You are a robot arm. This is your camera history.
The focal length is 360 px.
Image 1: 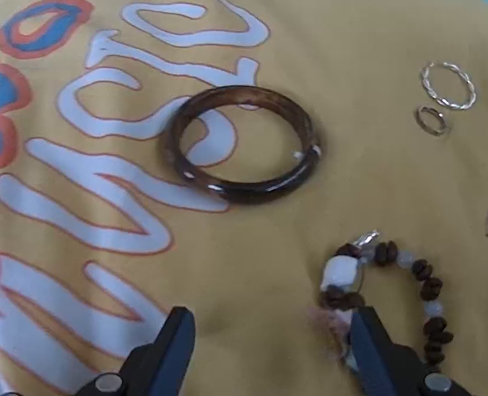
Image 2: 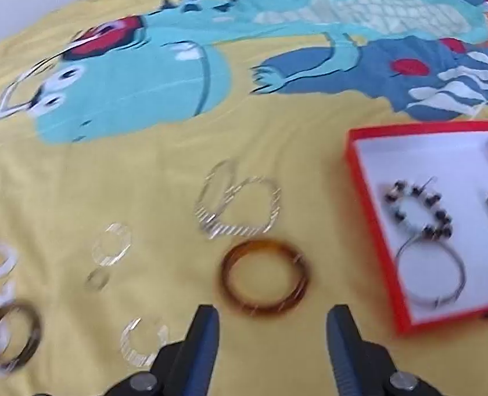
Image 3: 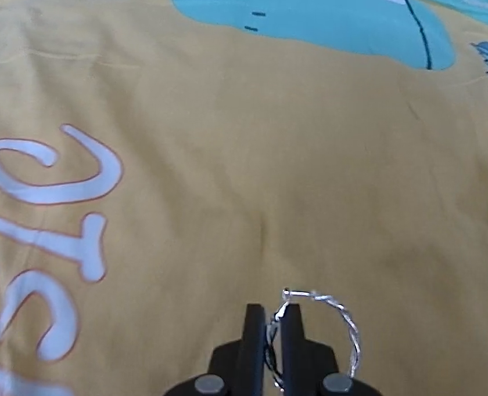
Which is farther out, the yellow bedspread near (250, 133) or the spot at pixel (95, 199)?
Probably the yellow bedspread near (250, 133).
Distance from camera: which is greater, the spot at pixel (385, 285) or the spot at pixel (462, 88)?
The spot at pixel (462, 88), by depth.
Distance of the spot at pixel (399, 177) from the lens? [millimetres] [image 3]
Somewhere near 210 mm.
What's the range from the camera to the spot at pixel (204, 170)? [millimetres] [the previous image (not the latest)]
About 380 mm from the camera.
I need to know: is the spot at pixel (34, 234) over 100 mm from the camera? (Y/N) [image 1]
Y
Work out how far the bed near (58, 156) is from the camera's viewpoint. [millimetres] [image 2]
The bed near (58, 156) sits about 433 mm away.
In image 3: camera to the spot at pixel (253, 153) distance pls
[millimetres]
I'd say 216 mm.
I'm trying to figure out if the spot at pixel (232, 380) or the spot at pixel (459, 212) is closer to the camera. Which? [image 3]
Should be the spot at pixel (232, 380).
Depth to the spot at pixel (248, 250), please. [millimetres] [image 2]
Depth: 315 mm.
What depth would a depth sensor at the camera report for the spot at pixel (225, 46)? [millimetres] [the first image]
Maybe 210 mm.
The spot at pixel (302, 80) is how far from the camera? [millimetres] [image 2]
It's roughly 465 mm from the lens.
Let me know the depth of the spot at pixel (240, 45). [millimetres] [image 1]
It's 212 mm away.
